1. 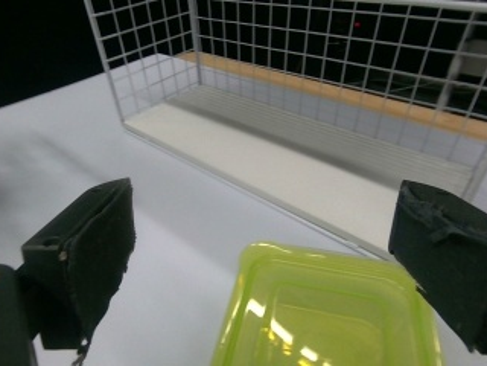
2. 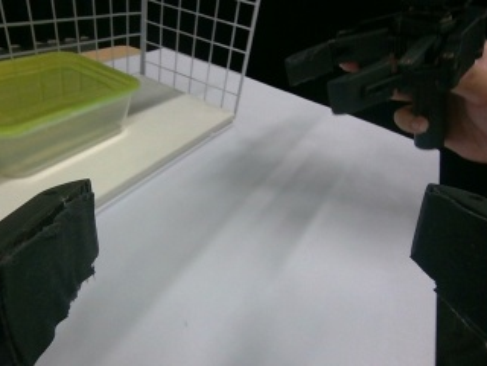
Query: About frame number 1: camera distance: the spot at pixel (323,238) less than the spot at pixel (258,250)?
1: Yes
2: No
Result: 2
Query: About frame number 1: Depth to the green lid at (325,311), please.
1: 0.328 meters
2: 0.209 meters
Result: 2
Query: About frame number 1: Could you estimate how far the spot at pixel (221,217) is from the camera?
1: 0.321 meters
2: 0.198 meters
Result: 1
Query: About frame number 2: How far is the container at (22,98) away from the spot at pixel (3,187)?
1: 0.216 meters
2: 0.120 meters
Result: 2
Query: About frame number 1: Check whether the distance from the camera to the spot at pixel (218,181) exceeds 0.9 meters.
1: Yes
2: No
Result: 2
